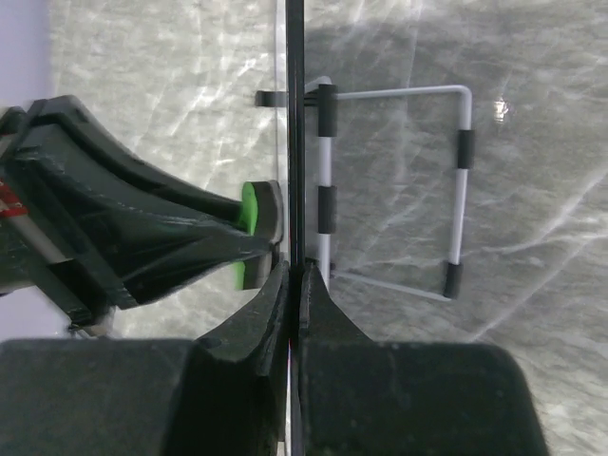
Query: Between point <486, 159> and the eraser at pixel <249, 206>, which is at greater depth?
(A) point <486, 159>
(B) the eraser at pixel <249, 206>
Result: A
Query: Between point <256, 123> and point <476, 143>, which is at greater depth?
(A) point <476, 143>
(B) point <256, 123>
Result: B
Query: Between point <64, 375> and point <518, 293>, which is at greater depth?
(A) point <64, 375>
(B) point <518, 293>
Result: B
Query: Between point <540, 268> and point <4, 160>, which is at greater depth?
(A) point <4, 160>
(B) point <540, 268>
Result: B
